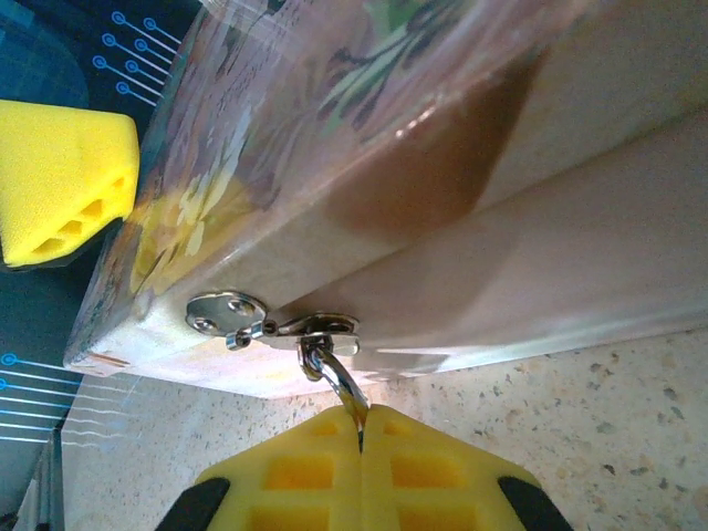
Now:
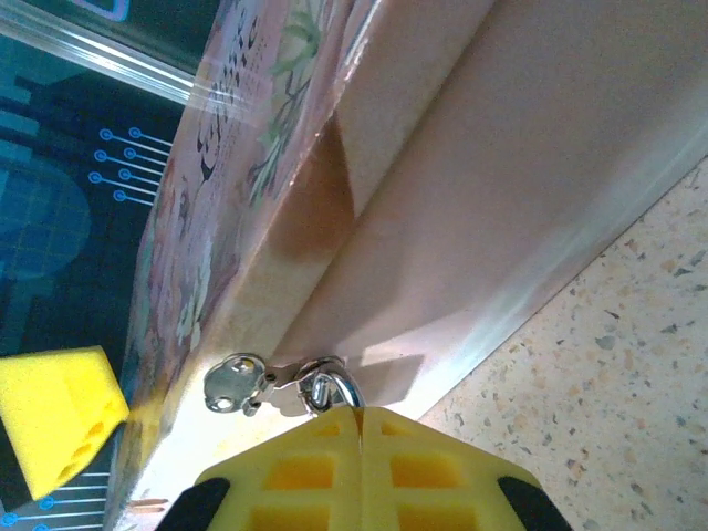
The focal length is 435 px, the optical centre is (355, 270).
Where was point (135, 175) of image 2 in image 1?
[142, 69]
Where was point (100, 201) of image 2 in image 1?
[100, 89]
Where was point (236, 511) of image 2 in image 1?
on the gripper
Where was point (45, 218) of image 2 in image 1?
[39, 93]
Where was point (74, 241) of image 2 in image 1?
hidden
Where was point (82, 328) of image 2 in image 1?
hidden
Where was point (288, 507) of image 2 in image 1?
on the gripper
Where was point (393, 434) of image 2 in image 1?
on the gripper
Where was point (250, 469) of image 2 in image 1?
on the gripper
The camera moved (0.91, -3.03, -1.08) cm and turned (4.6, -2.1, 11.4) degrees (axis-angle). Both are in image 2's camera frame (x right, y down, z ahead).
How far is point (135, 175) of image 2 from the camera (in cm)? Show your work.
Same point in image 1: (142, 69)
Lens distortion: small
With the camera's turn undone = (142, 69) rotated by (-4.6, 2.1, -11.4) degrees = (137, 155)
Parallax in y = 155 - 175 = -20 px
Pixels from centre = 155 - 270 = -115 px
Depth = (focal length * move down - pixels from centre * move ahead) / parallax = (435 * (-3.03) - (-115) * (-1.08)) / (-20) = (-1318.05 - 124.2) / (-20) = -1442.25 / (-20) = 72.1 cm
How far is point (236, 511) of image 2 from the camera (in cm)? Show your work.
Same point in image 1: it moves with the camera, so can't triangulate
Depth by eye ~ 5.7 cm
